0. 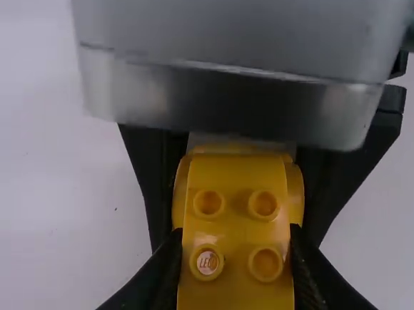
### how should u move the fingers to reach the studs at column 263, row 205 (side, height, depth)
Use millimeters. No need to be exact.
8 millimetres to the right, then 18 millimetres up, then 2 millimetres back

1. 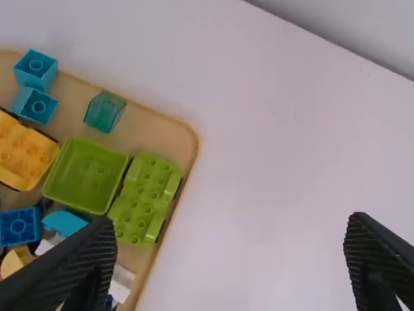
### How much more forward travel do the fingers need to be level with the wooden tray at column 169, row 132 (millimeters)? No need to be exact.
approx. 273 millimetres

